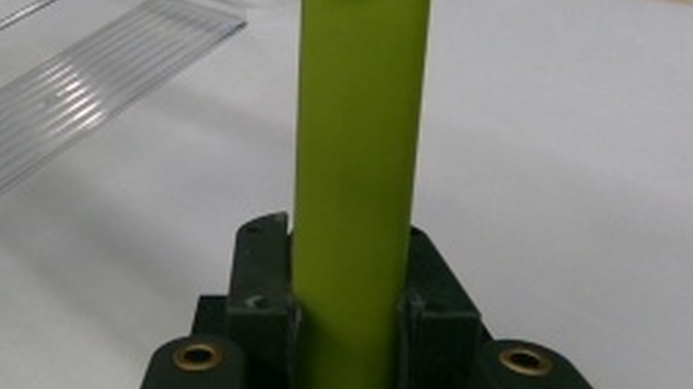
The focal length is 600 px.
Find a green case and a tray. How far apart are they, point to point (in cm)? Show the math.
Green case: pixel (365, 97), depth ≈ 7.0 cm
Tray: pixel (4, 67), depth ≈ 37.0 cm
Gap in the image plane ≈ 19.3 cm
Depth gap = 37.0 - 7.0 = 30.0 cm
Straight-line distance = sqrt(gap in the image plane^2 + depth gap^2) = sqrt(19.3^2 + 30.0^2) = 35.7 cm
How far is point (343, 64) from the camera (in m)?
0.07
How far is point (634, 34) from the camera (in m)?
0.30
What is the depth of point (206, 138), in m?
0.30
